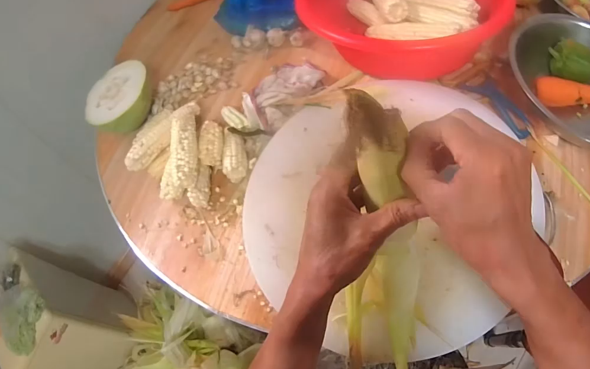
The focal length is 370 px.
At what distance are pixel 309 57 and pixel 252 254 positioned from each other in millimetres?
402

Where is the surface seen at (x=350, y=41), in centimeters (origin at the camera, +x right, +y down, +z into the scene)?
(8.9, -23.9, 56.9)

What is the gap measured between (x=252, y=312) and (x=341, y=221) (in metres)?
0.260

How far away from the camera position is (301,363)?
12.33 inches

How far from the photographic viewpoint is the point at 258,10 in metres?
0.729

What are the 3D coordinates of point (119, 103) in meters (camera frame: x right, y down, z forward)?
(-0.336, -0.152, 0.624)

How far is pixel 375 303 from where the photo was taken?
39.9cm

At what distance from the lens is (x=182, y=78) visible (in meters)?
0.745

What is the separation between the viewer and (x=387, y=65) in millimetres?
578

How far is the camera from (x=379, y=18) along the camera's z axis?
0.616m

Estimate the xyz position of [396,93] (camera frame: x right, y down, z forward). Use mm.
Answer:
(162, -148, 560)

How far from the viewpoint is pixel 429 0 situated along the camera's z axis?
22.48 inches

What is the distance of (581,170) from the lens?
446 millimetres

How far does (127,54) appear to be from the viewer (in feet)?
2.909

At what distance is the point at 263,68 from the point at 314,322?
0.533 meters

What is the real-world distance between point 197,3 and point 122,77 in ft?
1.354
